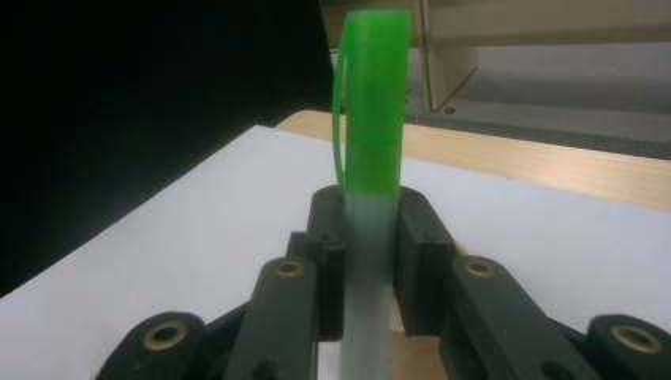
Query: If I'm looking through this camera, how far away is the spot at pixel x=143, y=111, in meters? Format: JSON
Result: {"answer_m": 0.799}
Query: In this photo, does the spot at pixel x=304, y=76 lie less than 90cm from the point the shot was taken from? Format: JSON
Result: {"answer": false}
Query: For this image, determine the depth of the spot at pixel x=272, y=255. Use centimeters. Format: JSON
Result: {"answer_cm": 32.5}
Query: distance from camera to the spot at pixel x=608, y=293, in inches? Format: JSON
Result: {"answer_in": 8.7}
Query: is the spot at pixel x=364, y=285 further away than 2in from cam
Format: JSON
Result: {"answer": true}
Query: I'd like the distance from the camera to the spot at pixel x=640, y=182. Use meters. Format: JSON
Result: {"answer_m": 0.311}
